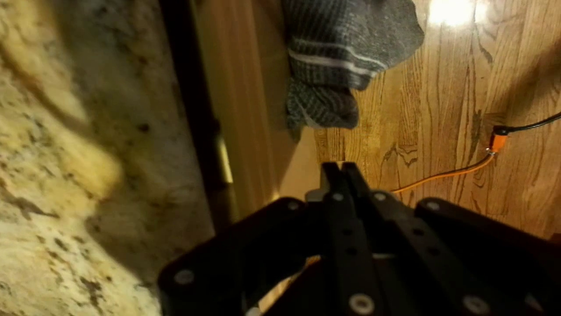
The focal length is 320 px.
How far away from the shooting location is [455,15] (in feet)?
2.841

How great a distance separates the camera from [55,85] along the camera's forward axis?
0.114 meters

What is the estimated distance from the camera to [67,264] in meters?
0.157

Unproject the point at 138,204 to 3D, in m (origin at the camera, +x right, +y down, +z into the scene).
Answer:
(-0.059, 0.018, 0.131)

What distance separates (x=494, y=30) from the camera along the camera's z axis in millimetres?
858

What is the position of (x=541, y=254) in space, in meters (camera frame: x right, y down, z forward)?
(0.076, 0.028, 0.094)

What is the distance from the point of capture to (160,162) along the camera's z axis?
123 millimetres

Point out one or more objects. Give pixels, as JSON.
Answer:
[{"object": "orange cord", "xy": [451, 174]}, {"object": "black cable", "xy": [534, 124]}]

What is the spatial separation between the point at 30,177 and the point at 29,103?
3.7 centimetres

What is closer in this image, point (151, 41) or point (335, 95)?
point (151, 41)

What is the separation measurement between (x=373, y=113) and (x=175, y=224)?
3.240 feet

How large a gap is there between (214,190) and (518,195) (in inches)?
47.29

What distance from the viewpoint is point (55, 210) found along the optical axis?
144mm

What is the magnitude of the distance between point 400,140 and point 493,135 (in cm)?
26.3

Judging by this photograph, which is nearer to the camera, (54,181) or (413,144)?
(54,181)

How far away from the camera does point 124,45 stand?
106 mm

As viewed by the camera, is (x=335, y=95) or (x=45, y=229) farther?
(x=335, y=95)

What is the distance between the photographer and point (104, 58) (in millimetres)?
107
